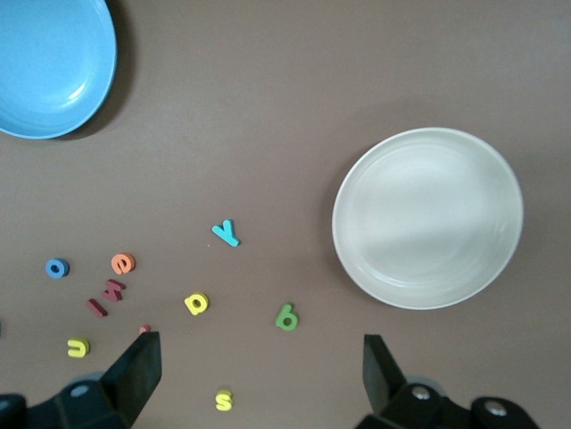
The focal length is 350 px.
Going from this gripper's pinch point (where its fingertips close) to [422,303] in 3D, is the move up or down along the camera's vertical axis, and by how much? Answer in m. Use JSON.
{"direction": "down", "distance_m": 0.040}

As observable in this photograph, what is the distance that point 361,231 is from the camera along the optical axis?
15.45 inches

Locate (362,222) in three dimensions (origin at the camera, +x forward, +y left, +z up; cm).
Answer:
(39.1, -8.5, -0.8)

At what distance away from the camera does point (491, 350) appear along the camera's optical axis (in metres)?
0.416

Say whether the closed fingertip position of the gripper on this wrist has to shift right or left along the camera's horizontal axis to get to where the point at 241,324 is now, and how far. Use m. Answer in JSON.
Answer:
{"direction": "left", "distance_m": 0.048}

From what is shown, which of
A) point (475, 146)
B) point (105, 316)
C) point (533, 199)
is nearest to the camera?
point (475, 146)

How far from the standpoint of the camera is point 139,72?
0.387 meters

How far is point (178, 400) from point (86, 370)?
134 millimetres

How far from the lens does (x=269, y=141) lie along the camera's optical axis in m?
0.390

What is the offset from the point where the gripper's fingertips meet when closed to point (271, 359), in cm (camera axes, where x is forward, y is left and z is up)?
(27.9, 1.0, -12.5)

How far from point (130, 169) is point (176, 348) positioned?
0.772ft

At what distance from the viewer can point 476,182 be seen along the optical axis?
1.221 feet

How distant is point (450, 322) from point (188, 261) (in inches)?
12.83

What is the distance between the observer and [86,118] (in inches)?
14.76

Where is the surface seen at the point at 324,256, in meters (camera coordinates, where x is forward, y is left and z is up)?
(0.410, -0.043, -0.049)

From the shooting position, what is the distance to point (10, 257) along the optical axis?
0.443m

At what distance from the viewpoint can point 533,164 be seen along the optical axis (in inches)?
14.66

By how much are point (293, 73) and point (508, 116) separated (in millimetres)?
235

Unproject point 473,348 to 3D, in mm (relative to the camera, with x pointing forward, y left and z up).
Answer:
(417, -226, -161)

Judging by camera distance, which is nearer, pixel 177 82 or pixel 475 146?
pixel 475 146

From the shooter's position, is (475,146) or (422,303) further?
(422,303)

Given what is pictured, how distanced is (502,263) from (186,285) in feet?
1.201

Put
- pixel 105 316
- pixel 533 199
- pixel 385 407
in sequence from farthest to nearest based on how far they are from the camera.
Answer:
pixel 105 316
pixel 533 199
pixel 385 407

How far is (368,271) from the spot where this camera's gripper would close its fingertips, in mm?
255

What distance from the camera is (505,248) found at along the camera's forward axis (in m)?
0.371

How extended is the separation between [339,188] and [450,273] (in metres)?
0.160

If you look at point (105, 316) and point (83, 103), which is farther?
point (105, 316)
